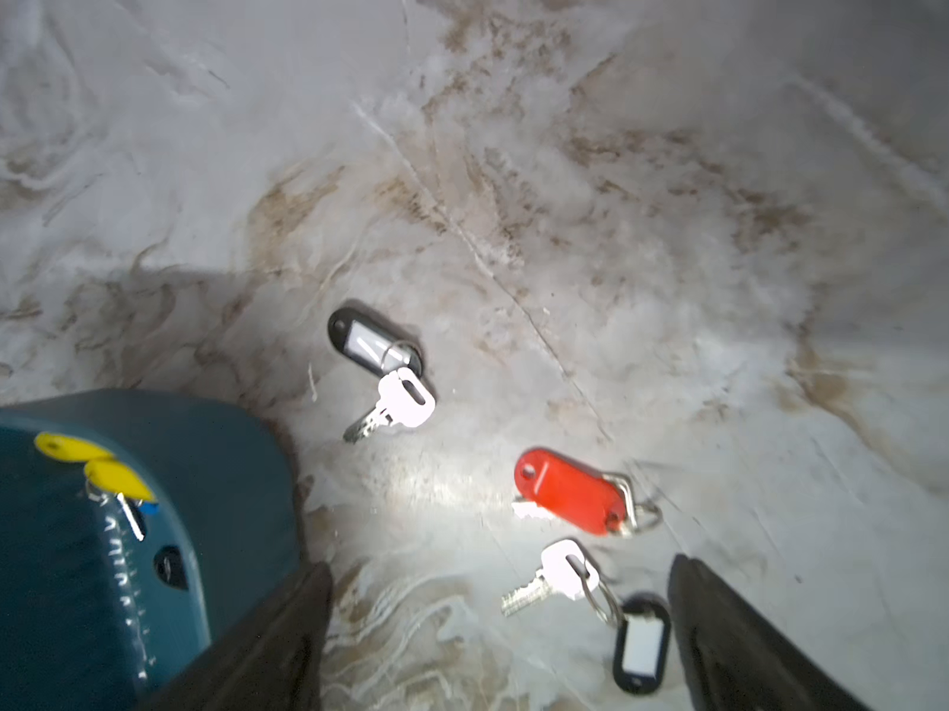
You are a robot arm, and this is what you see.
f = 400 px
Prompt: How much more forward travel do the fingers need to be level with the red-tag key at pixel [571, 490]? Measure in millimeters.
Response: 65 millimeters or so.

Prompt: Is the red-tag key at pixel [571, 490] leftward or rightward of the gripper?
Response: The answer is right.

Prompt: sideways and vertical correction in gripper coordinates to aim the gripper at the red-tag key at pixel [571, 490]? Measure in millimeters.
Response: It's 28 millimeters to the right and 37 millimeters down in the gripper's frame.

